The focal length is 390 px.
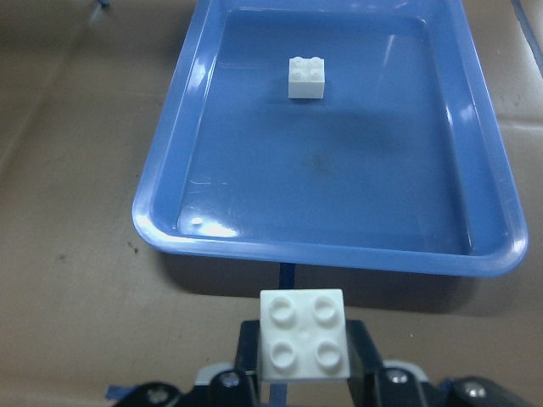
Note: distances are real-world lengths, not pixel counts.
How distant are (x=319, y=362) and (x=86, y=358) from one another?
0.18 meters

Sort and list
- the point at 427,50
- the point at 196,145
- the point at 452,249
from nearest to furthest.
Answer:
the point at 452,249
the point at 196,145
the point at 427,50

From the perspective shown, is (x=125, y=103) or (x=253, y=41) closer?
(x=125, y=103)

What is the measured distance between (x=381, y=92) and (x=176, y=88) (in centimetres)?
18.7

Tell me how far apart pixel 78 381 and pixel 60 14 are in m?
0.40

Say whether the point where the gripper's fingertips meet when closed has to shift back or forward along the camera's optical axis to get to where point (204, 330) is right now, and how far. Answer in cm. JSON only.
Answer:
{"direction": "forward", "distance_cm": 9.2}

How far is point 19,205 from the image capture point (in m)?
0.30

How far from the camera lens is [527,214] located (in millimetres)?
297

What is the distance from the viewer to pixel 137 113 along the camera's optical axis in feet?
1.17

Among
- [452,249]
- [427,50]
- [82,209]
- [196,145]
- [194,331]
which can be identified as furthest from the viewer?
[427,50]

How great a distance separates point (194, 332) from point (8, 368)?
0.12 meters

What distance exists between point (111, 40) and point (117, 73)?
5.6cm

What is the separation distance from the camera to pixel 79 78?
0.38m

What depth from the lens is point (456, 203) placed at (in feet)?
0.99

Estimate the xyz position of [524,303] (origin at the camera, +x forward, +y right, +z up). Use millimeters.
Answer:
(260, 165, -69)

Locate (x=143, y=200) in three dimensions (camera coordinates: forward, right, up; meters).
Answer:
(0.268, -0.091, 0.000)

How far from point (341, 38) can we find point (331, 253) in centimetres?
26.6

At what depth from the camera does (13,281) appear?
0.885 feet

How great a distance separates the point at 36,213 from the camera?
11.80 inches

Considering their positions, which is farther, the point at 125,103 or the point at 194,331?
the point at 125,103

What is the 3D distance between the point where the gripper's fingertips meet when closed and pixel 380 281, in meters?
0.12

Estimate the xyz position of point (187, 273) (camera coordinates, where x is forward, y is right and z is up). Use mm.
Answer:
(272, -62, -50)

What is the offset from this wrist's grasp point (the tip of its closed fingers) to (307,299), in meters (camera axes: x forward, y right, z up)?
(-0.012, 0.001, 0.023)

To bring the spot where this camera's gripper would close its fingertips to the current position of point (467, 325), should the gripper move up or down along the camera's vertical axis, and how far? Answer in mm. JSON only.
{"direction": "down", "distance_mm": 20}

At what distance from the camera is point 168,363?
24.1 cm

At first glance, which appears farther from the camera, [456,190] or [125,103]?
[125,103]

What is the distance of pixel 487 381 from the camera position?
0.389 feet
